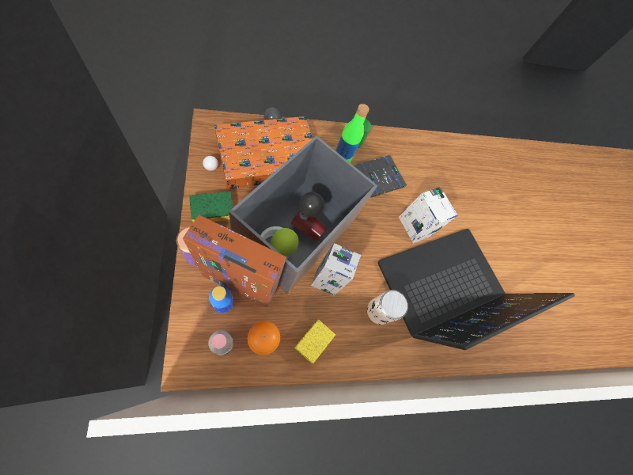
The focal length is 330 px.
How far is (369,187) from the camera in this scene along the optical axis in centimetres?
82.9

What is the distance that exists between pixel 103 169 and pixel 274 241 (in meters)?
0.63

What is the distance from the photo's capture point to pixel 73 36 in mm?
2117

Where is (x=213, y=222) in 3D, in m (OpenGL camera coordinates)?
(-0.199, 0.028, -0.640)

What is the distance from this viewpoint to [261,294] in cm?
76.6

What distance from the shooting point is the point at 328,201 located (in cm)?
101.3

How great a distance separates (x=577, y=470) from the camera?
5.594ft

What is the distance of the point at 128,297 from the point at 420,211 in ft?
3.65

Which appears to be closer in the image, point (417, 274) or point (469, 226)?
point (417, 274)

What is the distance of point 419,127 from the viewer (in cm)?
236.6

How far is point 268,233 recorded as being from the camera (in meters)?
0.92

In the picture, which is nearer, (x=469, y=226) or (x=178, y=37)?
(x=469, y=226)

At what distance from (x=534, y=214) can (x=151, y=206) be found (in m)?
1.56

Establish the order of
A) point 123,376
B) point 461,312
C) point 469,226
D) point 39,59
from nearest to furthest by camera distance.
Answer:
point 39,59 → point 461,312 → point 469,226 → point 123,376

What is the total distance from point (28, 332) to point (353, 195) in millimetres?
807

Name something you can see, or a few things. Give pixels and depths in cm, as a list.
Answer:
- ball [311,204]: 84.6 cm
- bottle [221,298]: 74.1 cm
- box [336,269]: 74.9 cm
- laptop [458,293]: 97.8 cm

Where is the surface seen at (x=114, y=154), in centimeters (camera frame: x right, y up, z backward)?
(-67.7, 27.7, -111.2)

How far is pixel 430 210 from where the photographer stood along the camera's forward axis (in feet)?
2.95
